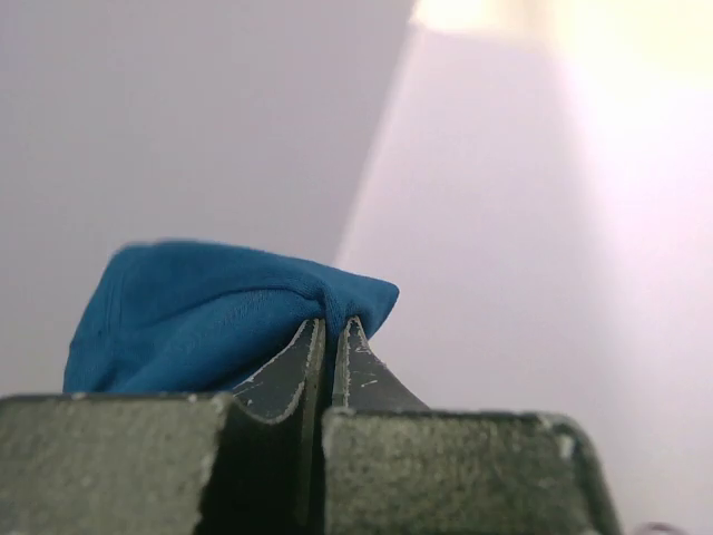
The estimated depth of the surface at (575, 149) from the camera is 25 inches.
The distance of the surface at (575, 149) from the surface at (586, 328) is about 11 inches.
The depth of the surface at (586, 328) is 26 inches.
